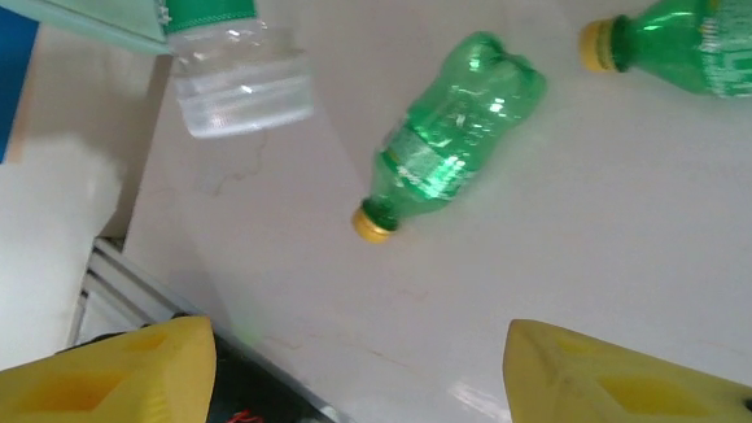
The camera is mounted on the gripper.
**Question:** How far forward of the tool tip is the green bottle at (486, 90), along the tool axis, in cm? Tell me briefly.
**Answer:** 21.5 cm ahead.

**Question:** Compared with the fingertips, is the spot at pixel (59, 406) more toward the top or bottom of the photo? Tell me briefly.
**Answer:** The spot at pixel (59, 406) is closer to the bottom edge than the fingertips.

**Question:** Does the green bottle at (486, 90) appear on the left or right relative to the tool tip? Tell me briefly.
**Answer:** The green bottle at (486, 90)? right.

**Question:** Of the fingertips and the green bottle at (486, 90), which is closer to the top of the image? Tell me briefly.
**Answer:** The green bottle at (486, 90) is closer to the top edge than the fingertips.

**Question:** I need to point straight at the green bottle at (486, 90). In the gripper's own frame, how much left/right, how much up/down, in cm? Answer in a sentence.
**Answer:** Shift 7.4 cm right and 2.4 cm down.

